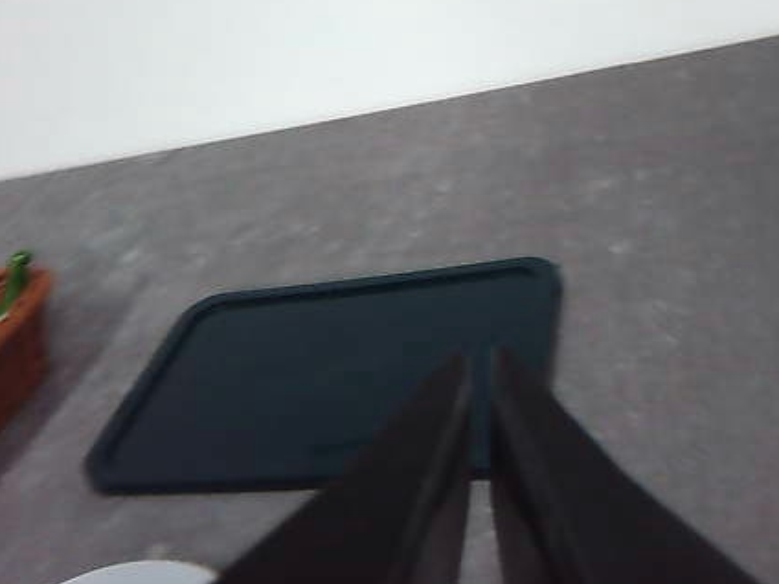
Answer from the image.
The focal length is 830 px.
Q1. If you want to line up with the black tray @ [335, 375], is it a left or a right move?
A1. Left

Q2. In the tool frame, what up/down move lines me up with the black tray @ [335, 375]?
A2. Down 21 cm

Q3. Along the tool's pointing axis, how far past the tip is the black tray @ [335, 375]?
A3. Approximately 30 cm

